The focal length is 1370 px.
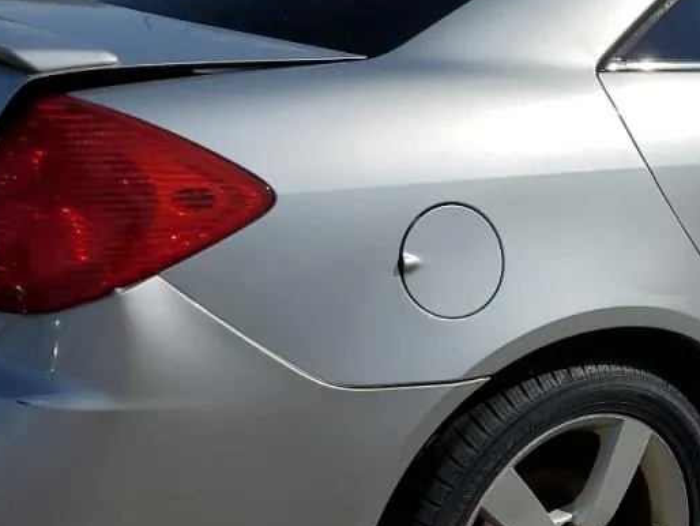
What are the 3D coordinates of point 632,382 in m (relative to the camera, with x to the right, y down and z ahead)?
(0.47, 0.20, 2.26)

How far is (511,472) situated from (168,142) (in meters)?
0.74

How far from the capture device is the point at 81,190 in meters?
1.95

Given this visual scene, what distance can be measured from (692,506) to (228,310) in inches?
39.8

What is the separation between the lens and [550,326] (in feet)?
6.95

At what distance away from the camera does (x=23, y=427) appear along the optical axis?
1909 mm

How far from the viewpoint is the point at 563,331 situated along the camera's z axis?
2136 mm

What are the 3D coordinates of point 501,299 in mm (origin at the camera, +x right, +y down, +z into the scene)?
(231, 55, 2082)

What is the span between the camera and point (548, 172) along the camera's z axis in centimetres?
216

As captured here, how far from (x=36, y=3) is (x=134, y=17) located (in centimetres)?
24

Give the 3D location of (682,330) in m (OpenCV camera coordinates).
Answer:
(0.57, 0.12, 2.31)

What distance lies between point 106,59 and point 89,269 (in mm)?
332

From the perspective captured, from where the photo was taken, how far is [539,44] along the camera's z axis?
229 centimetres

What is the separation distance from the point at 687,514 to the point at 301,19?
3.71 feet

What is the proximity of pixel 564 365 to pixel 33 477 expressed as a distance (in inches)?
32.4

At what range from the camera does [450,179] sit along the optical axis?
2.07 metres

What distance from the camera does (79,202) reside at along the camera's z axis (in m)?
1.95

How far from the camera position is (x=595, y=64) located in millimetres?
2305
